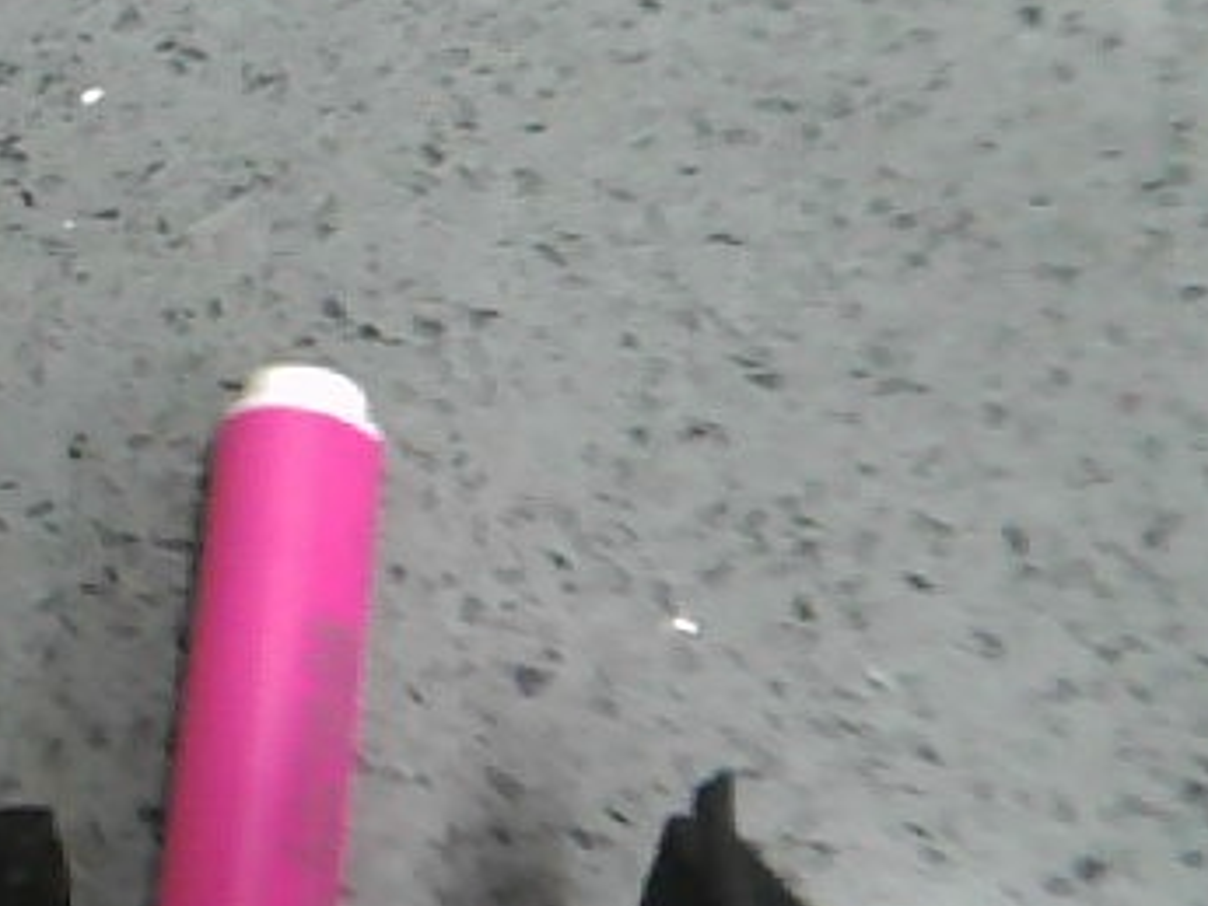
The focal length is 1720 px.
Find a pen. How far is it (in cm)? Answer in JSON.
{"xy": [260, 830], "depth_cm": 14.4}
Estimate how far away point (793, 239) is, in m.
0.173
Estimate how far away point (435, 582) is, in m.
0.163
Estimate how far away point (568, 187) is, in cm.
17.7
